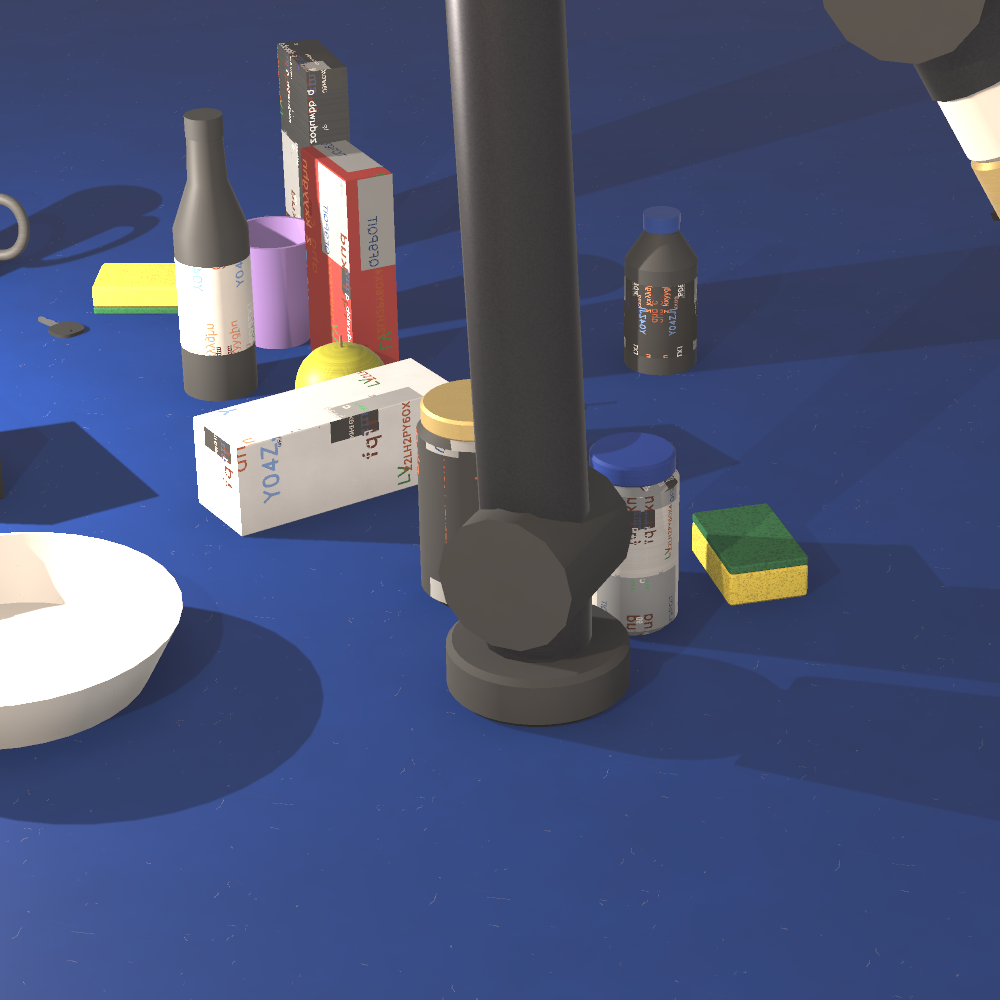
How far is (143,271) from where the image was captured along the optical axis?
8.010ft

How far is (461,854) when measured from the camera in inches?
65.60

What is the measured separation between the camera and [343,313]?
87.63 inches

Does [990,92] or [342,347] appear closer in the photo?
[990,92]

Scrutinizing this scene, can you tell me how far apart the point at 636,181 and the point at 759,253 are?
21.8 cm

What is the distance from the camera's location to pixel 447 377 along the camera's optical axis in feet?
7.513

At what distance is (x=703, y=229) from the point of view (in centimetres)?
257.9

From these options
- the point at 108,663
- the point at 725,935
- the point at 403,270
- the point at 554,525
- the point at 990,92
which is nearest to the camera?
the point at 990,92

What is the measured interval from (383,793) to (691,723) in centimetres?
20.9

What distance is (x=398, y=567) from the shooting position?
1.994 m

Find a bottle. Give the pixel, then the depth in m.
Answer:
(660, 297), 2.256 m

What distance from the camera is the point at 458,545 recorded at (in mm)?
1764

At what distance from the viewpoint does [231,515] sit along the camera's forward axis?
204.6cm

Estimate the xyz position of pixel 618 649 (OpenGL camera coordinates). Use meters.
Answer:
(0.076, -0.096, -1.812)

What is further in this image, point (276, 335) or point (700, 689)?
point (276, 335)

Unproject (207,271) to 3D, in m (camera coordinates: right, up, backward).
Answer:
(-0.230, 0.179, -2.205)

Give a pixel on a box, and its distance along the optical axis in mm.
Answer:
(312, 447), 2045 mm

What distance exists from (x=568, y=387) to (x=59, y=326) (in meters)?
0.788

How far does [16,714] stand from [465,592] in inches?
11.45
